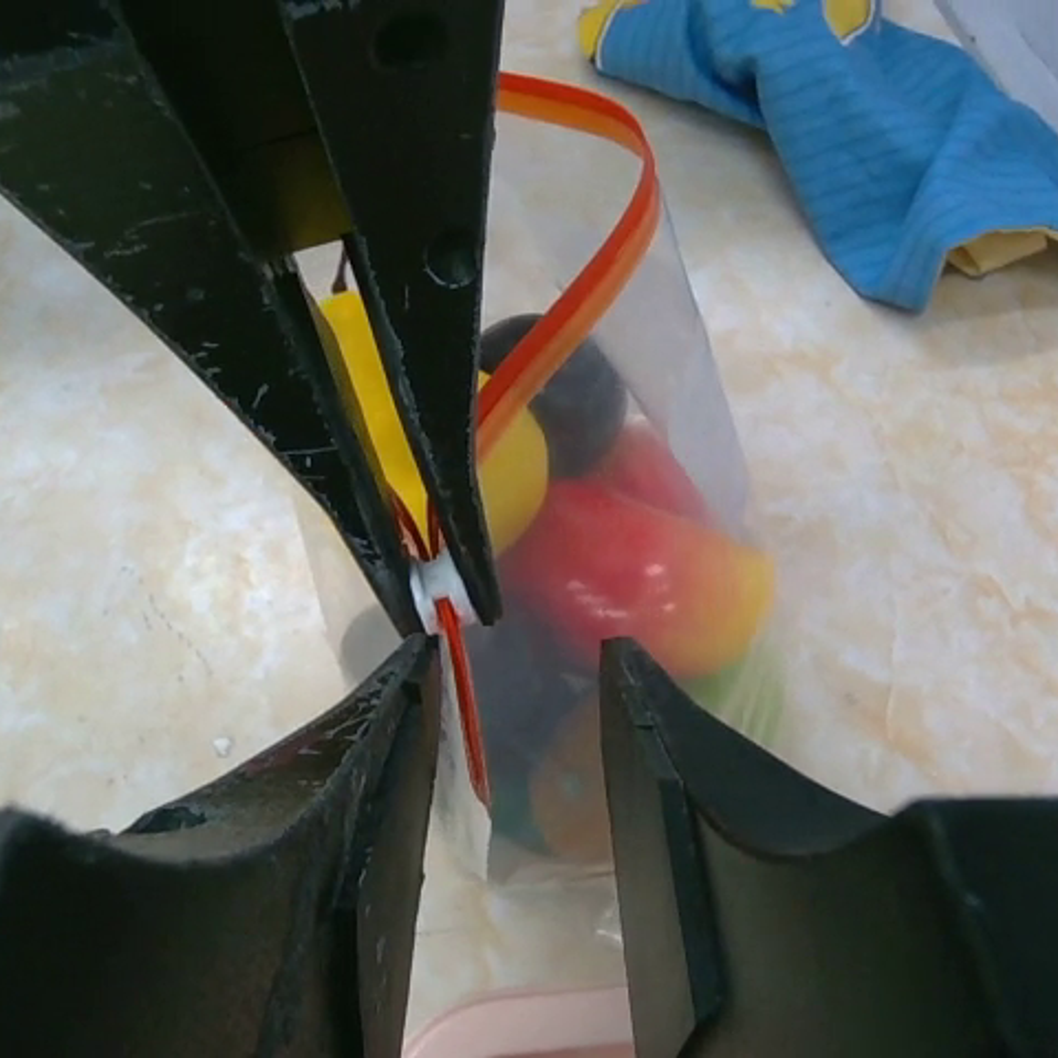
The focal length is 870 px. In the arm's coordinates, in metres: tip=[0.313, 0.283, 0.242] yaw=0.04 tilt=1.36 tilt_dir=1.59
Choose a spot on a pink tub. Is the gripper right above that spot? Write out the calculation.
Pink tub: at (516, 1023)
Where the gripper would land: (475, 845)
Offset right in the image ~ 0.007 m
Offset up in the image ~ -0.059 m
Image right, in the arm's axes = (cos(yaw), sin(yaw)) = (cos(0.04), sin(0.04)) = (0.999, 0.040)
Image up, in the arm's axes = (-sin(yaw), cos(yaw)) = (-0.040, 0.999)
Move = offset right * image right + offset up * image up = 0.007 * (0.999, 0.040) + (-0.059) * (-0.040, 0.999) = (0.009, -0.059) m
Target = tip + move = (0.313, 0.283) + (0.009, -0.059) = (0.322, 0.224) m
Length of the move = sqrt(0.009**2 + (-0.059)**2) = 0.060 m
Lined up (within 0.02 m)? 0.060 >= 0.02, so no
